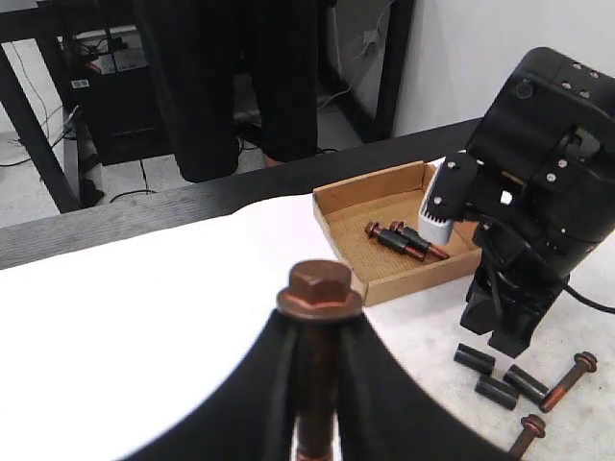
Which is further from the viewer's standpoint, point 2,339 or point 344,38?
point 344,38

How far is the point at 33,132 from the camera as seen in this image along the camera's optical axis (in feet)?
4.096

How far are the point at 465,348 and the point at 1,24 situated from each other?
1177 millimetres

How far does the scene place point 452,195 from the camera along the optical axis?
327mm

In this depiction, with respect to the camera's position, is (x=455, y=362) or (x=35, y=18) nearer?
(x=455, y=362)

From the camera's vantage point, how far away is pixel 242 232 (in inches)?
22.24

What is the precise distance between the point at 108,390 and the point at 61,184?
1.128 m

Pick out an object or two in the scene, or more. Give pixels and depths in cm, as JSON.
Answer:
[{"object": "copper bolt", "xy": [320, 286], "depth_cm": 10.1}, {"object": "box", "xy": [398, 278], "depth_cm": 46.8}]

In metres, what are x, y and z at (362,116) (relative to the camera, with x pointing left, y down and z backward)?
(-0.217, -0.373, -1.896)

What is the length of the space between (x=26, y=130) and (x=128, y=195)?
18.97 inches

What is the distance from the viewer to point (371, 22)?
63.94 inches

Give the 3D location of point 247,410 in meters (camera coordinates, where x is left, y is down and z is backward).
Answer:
(0.009, 0.030, -0.072)

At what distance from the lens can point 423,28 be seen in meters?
1.390

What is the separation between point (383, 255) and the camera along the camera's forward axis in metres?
0.537

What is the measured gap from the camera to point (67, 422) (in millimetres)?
407

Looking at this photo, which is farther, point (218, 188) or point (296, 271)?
point (218, 188)

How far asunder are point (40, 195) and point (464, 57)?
146.6cm

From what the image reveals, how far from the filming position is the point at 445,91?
1.369m
